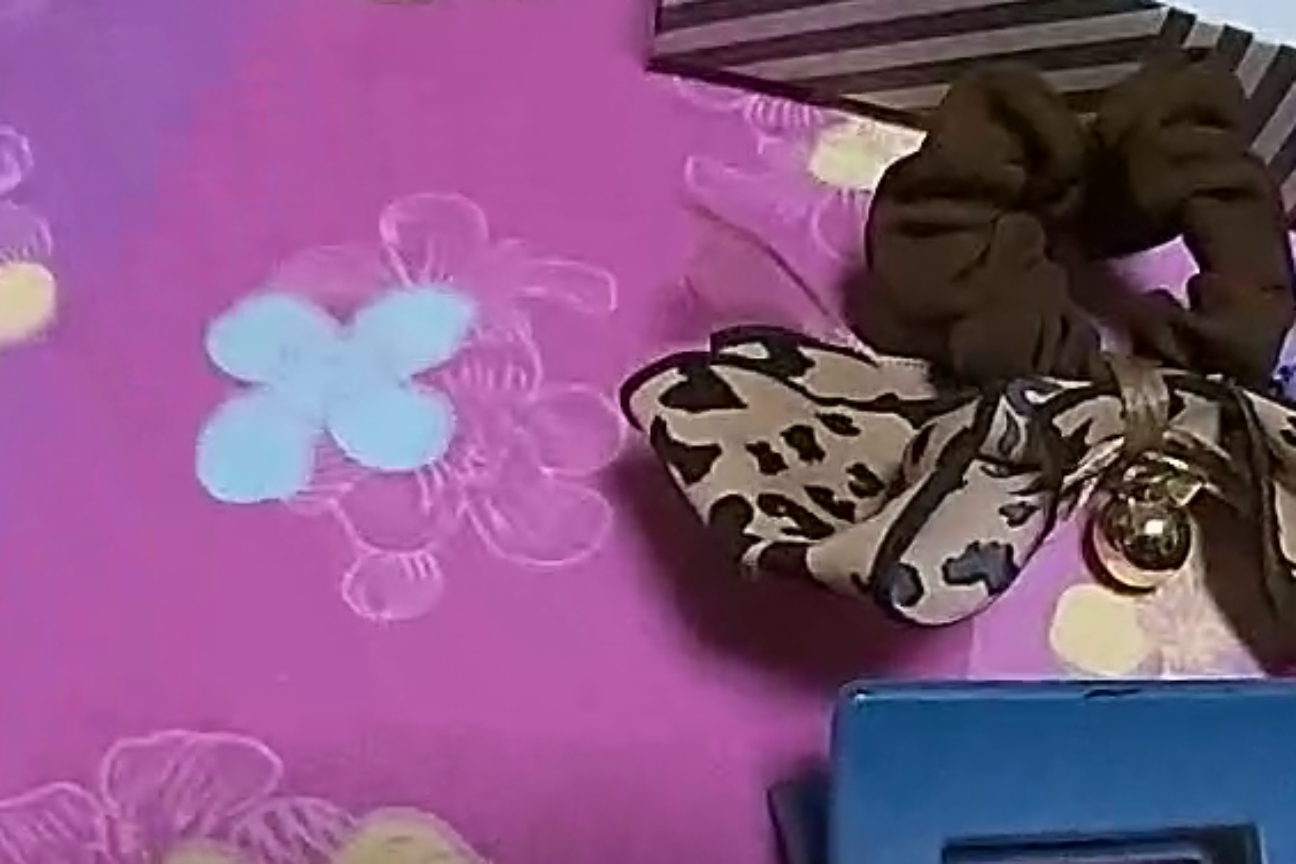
(1) Does the width of the brown scrunchie fall short of 1 cm? True or false?
Solution: false
(2) Relative to the leopard-print bow seen at (855, 474), how far left/right, up/down and forward/back is the brown scrunchie seen at (996, 235), using the camera's directions? I need it in centimeters. A rough figure will do.
Solution: right by 2 cm, then up by 3 cm, then forward by 2 cm
